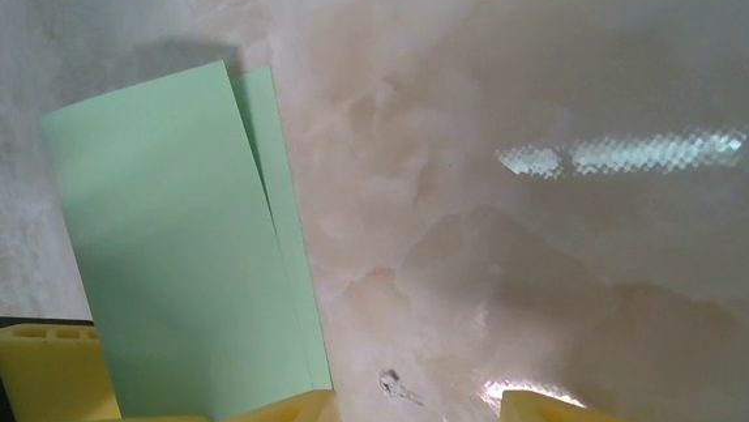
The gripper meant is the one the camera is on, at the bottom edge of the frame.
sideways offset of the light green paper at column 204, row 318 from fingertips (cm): left 6.7
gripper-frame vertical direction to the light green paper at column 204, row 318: down
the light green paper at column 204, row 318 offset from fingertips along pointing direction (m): 0.061
